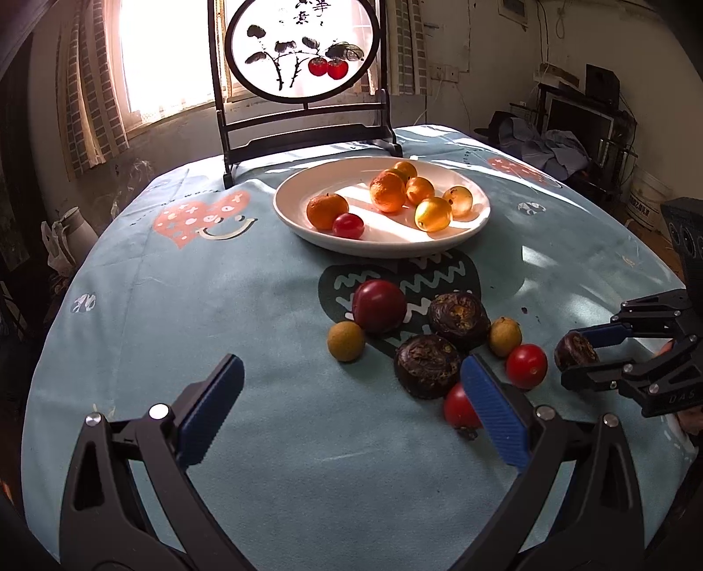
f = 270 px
Q: What would you say the width of the dark red tomato at 379,306 is? Answer in a sentence.
A: The physical width of the dark red tomato at 379,306 comes out to 1.5 in.
Q: Distance of the white oval plate from the lens? Answer in a sentence.
A: The distance from the camera to the white oval plate comes out to 11.1 in.
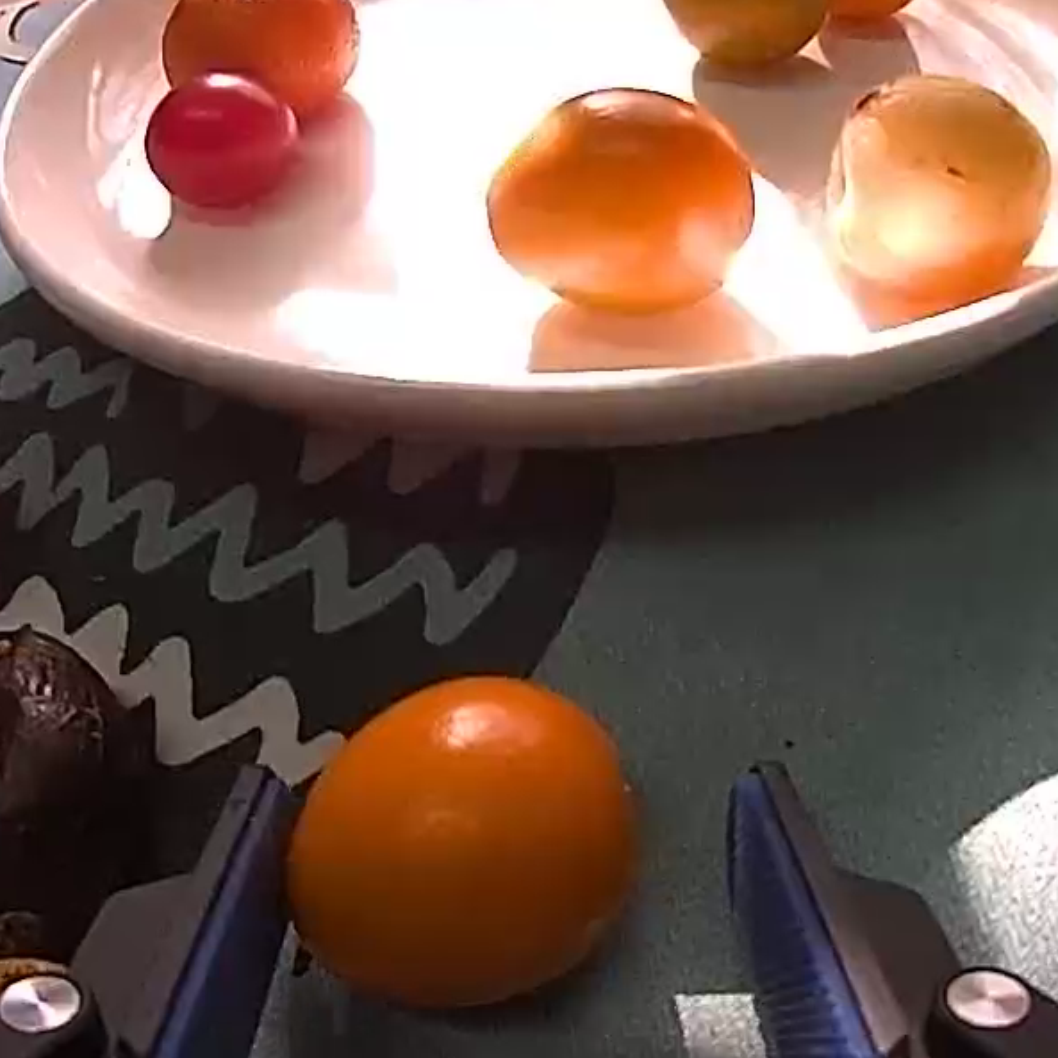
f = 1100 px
Q: What would you say the width of the smooth orange fruit at 627,200 is? Answer in a sentence.
A: The physical width of the smooth orange fruit at 627,200 comes out to 1.4 in.
Q: Distance of the cherry tomato at 222,136 from the lens? Answer in a sentence.
A: The distance from the camera to the cherry tomato at 222,136 comes out to 7.9 in.
